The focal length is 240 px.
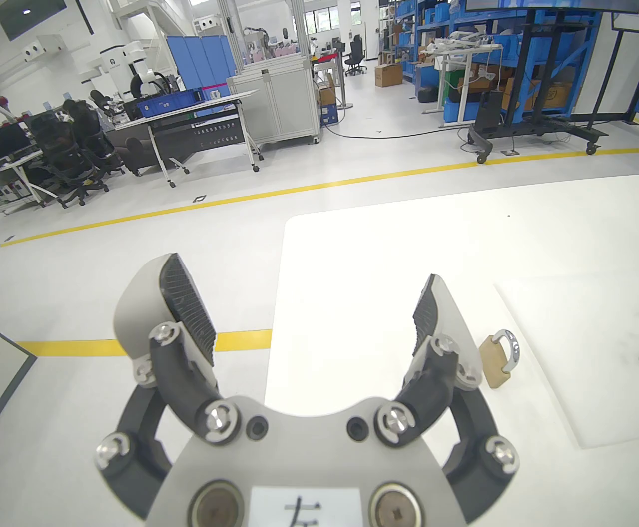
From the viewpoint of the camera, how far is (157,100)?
2.41 m

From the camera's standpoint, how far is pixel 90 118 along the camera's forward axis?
2.74 meters

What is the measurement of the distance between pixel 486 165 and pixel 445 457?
242.1 cm

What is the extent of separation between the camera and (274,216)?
6.424 ft

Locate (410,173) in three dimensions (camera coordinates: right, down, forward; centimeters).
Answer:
(87.0, -78.5, 205.5)

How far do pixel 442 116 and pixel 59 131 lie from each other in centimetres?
465.5

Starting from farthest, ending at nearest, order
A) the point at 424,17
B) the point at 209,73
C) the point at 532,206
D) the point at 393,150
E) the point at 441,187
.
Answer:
the point at 424,17
the point at 209,73
the point at 393,150
the point at 441,187
the point at 532,206

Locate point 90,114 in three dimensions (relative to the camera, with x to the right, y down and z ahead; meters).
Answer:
(-2.738, -1.870, 2.738)

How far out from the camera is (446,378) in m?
0.07

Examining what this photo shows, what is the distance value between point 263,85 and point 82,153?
2398 mm

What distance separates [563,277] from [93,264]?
8.962 ft

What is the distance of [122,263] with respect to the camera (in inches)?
73.50

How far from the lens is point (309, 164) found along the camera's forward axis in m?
2.59

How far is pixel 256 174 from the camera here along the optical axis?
2654mm

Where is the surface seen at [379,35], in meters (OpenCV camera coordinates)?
(1.611, -5.314, 5.213)

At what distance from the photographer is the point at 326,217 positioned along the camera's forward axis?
50.1cm

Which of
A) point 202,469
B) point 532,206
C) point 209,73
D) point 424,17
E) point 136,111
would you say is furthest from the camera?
point 424,17

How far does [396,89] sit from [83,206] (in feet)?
18.09

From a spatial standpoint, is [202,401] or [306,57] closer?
[202,401]

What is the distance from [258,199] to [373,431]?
90.09 inches

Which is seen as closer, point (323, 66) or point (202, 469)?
point (202, 469)

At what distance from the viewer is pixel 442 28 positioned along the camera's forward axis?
3147mm

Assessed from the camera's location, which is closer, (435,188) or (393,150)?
(435,188)
